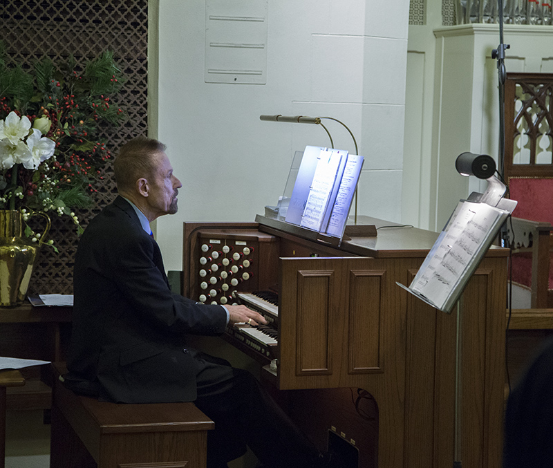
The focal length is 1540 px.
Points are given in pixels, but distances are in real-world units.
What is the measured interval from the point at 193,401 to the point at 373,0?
317 cm

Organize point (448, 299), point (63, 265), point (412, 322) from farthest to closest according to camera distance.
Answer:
point (63, 265)
point (412, 322)
point (448, 299)

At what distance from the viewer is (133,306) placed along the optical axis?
5266 mm

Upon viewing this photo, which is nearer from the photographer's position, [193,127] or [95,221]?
[95,221]

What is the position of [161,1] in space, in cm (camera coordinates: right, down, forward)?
(-57, -114, 757)

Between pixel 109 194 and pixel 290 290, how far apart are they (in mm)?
2885

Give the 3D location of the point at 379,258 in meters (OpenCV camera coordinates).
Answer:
(0.34, 0.08, 5.08)

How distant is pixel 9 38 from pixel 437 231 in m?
4.39

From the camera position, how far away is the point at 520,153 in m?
10.4

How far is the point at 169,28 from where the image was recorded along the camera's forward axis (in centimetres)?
762

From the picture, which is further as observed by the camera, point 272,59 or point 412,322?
point 272,59

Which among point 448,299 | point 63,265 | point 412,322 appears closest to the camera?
point 448,299

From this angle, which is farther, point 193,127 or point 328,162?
point 193,127

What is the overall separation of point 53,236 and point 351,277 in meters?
2.80

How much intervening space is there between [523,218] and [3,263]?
13.8 ft

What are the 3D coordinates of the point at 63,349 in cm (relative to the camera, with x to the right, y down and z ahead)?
(-100, 54, 720)

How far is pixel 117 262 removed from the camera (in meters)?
5.21

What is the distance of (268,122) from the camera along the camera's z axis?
796cm

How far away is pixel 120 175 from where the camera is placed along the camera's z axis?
571 cm

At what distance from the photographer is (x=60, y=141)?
7172mm

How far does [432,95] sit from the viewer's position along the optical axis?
1087 centimetres

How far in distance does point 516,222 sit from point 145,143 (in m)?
3.51

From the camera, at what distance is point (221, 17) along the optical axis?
7.70 metres
